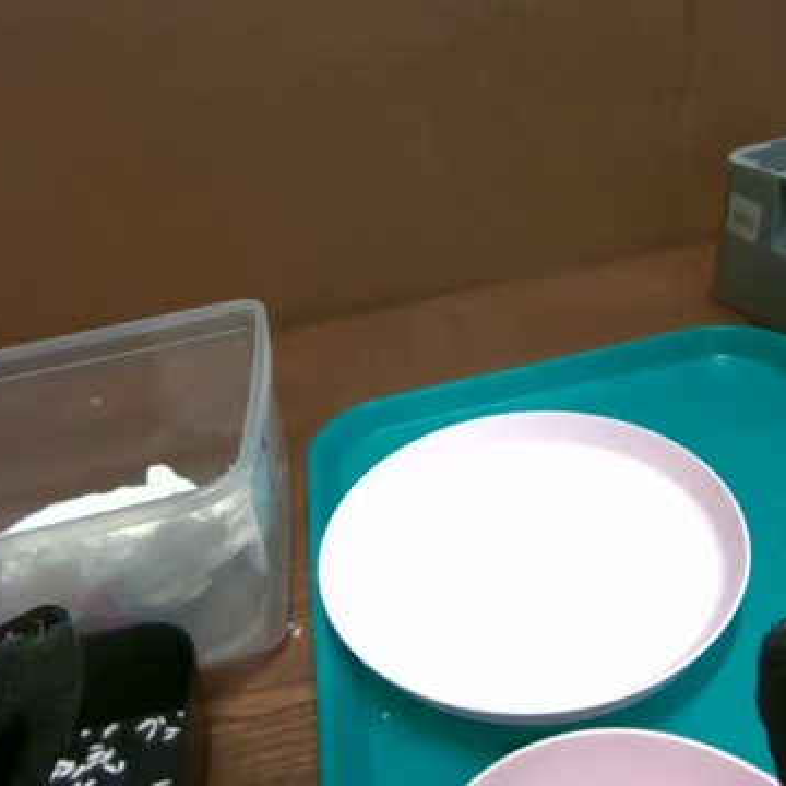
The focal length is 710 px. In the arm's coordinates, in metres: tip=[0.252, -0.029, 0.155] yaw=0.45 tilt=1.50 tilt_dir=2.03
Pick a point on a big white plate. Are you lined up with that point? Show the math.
Big white plate: at (536, 549)
Going straight down, the gripper lands: below the picture
Error right in the picture: about 0.031 m
Error up in the picture: about 0.186 m
Picture right, in the arm's axes = (cos(yaw), sin(yaw)) = (cos(0.45), sin(0.45)) = (0.900, 0.435)
Picture up, in the arm's axes = (-sin(yaw), cos(yaw)) = (-0.435, 0.900)
Move = error right * picture right + error up * picture up = 0.031 * (0.900, 0.435) + 0.186 * (-0.435, 0.900) = (-0.053, 0.181) m
New position = tip + move = (0.252, -0.029) + (-0.053, 0.181) = (0.199, 0.152) m
Distance to move = sqrt((-0.053)^2 + 0.181^2) = 0.189 m
Lined up (within 0.02 m)? 0.189 >= 0.02, so no
